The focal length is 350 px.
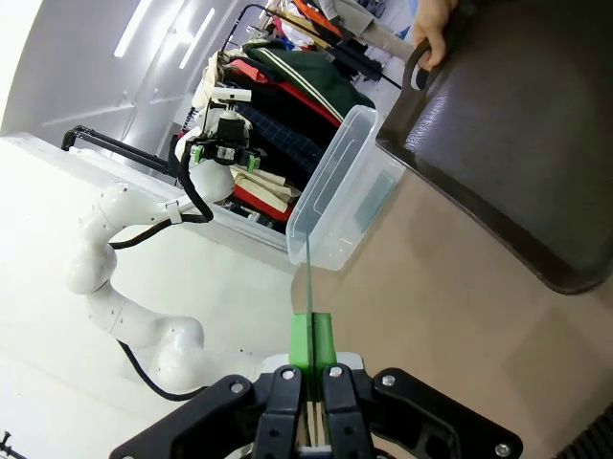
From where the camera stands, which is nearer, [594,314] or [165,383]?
[594,314]

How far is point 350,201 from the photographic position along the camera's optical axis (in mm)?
596

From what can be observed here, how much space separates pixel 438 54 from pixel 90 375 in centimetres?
292.4

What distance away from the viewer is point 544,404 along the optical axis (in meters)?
0.212

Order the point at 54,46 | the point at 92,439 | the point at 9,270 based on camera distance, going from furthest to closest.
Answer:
1. the point at 92,439
2. the point at 9,270
3. the point at 54,46

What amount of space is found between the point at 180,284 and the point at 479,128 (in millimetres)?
1855

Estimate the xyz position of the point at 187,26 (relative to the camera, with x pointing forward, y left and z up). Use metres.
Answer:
(3.876, 1.626, 2.860)

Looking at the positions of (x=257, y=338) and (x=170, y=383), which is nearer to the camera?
(x=170, y=383)

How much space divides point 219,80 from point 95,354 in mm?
2059

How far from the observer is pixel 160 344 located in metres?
0.794

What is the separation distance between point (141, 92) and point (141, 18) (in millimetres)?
1214

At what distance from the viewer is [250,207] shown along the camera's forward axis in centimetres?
211.5

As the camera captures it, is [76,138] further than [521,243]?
Yes

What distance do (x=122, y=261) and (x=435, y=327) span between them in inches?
73.65

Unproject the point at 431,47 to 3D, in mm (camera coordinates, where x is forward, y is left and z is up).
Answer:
(396, -166, 256)

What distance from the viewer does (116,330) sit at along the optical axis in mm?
746

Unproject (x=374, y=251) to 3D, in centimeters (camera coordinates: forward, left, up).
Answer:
(60.3, -11.7, -2.4)

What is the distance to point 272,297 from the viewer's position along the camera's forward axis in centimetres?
198.5

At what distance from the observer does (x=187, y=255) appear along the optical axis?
1.828m

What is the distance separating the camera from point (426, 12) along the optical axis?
1.206 ft

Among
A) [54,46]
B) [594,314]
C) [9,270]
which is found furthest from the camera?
[9,270]

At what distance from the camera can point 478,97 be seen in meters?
0.336

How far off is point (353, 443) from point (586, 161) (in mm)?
249
